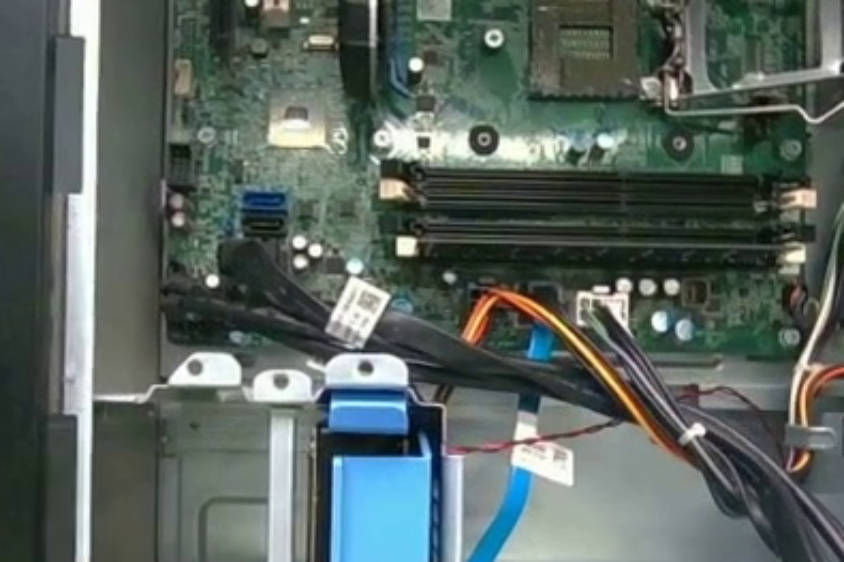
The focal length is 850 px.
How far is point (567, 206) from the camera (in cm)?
31.3
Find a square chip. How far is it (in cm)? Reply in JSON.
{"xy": [582, 26], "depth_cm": 32.2}
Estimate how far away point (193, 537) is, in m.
0.334
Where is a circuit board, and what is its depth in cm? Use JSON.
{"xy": [516, 30], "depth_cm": 32.2}
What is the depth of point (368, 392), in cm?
18.3
